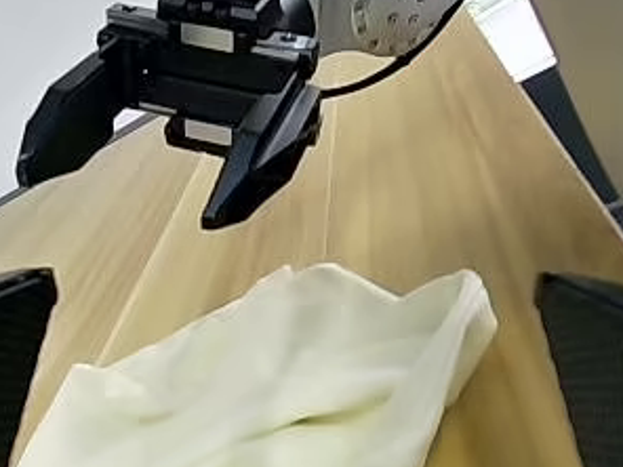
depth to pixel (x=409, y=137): 41.4 cm
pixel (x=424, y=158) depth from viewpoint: 38.3 cm
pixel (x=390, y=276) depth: 30.7 cm
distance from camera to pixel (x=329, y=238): 36.1 cm
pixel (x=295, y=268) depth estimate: 35.2 cm
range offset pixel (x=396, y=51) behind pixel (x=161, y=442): 9.3 cm
